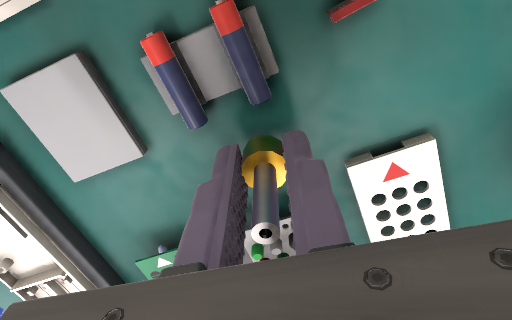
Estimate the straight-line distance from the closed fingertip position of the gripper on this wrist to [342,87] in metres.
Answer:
0.049

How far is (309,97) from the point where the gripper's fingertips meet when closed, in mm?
36

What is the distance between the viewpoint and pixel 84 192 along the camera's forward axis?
0.188 metres

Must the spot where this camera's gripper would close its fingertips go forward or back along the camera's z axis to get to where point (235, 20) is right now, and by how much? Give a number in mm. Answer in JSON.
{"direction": "back", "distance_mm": 24}

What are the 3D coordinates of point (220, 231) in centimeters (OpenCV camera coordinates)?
(-1.1, 2.2, 9.8)

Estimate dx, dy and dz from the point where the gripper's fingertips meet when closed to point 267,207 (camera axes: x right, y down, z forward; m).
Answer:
(0.000, 0.018, -0.041)

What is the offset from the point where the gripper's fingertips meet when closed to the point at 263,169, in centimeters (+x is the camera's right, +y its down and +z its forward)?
(-0.1, 0.6, -1.9)

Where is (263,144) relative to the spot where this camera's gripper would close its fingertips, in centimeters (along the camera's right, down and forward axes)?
(-0.1, -0.5, -1.2)

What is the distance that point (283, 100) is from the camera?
0.158 metres

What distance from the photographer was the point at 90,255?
0.666ft

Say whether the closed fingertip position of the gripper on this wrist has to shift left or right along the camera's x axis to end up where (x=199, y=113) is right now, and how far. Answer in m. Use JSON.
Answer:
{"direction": "left", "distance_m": 0.030}

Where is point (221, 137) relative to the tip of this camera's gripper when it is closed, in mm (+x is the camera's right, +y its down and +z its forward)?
(-22, -10, 16)

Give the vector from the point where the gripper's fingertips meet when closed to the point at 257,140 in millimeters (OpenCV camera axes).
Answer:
(-3, -7, -7)

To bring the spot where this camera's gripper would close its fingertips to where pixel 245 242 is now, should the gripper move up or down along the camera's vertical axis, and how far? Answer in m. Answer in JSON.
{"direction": "down", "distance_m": 0.048}

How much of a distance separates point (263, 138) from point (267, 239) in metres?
0.052

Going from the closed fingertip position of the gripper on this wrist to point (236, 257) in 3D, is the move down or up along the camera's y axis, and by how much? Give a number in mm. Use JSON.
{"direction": "down", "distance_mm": 33}

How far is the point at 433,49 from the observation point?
0.476ft

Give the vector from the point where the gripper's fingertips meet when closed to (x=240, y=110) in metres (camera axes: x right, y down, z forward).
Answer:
(-0.012, -0.023, 0.008)
